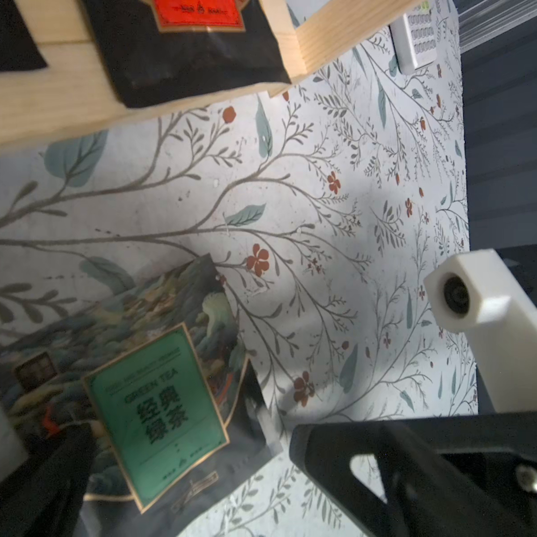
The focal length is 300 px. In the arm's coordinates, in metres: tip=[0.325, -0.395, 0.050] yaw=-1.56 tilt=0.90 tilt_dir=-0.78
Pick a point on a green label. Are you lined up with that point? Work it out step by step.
Green label: pixel (152, 399)
Going straight down, the gripper lands at: (183, 414)
Error right in the picture ≈ -0.013 m
Error up in the picture ≈ 0.007 m
Picture right, in the arm's axes = (cos(yaw), sin(yaw)) = (cos(-1.56), sin(-1.56)) = (0.011, -1.000)
Picture up, in the arm's axes = (-sin(yaw), cos(yaw)) = (1.000, 0.011)
Move = error right · picture right + error up · picture up = -0.013 · (0.011, -1.000) + 0.007 · (1.000, 0.011) = (0.007, 0.013) m
Goal = tip + move = (0.325, -0.395) + (0.007, 0.013) = (0.332, -0.382) m
Length of the move = √(0.007² + 0.013²) = 0.015 m
Lined up (within 0.02 m)? 0.015 < 0.02, so yes
